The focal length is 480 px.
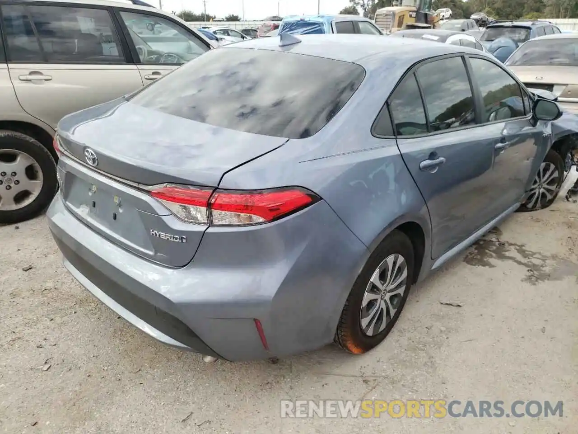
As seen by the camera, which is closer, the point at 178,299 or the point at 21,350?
the point at 178,299

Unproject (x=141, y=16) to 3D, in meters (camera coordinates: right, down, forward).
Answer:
(-1.40, -1.89, 4.50)

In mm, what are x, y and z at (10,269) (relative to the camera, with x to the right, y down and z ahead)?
(-1954, 365, 3342)

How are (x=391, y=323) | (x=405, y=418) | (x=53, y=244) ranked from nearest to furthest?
(x=405, y=418) → (x=391, y=323) → (x=53, y=244)

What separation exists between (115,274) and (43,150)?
244cm

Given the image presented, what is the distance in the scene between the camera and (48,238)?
3791 mm

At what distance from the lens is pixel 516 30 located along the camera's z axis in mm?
13156

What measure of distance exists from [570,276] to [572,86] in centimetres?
394

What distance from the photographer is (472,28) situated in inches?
787

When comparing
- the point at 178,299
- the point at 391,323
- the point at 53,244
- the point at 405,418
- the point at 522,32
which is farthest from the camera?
the point at 522,32

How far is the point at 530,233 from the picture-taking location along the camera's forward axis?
13.9 feet

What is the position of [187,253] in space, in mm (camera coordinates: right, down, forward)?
(-404, 144, 1893)

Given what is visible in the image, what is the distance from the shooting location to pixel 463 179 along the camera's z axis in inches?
114

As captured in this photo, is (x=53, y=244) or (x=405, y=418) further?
(x=53, y=244)

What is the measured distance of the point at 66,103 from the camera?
404cm

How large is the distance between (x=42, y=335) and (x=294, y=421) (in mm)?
1521

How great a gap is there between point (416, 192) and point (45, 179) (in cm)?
316

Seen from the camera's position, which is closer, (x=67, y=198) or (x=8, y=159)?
(x=67, y=198)

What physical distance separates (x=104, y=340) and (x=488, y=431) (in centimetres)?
203

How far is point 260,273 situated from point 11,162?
3052mm

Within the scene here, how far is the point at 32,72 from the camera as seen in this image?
391 cm

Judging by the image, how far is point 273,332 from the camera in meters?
1.97

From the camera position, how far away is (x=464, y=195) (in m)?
2.96
